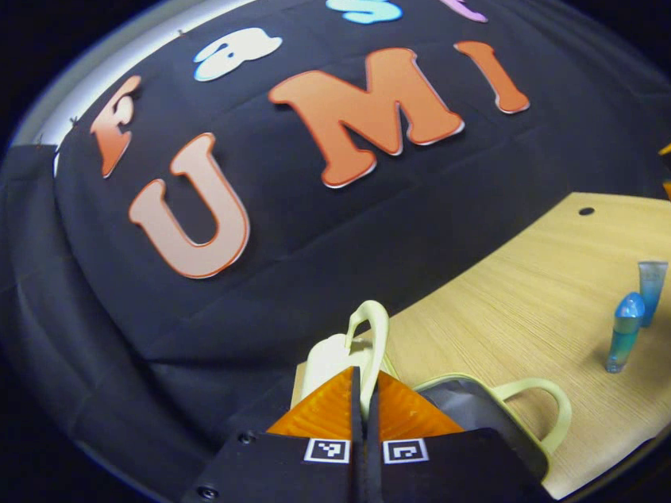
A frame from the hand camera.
The point at (444, 342) — depth? Reply in plain English. Estimated at 51.2 cm.
Tell me the distance from the viewpoint to the point at (318, 290). Reply in plain English. I'd estimate 64.4 cm.
From this vantage point, how far off is the point at (553, 227)? Reply in plain English. 57.6 cm.
Distance of the point at (349, 408) from the lens? Reply in plain English. 9.0 cm, roughly.
Distance from the point at (444, 342) to the point at (418, 140)? Reply in plain English. Just about 55.1 cm.
More than 33 cm between the camera and the point at (557, 129)? (yes/no) Yes.
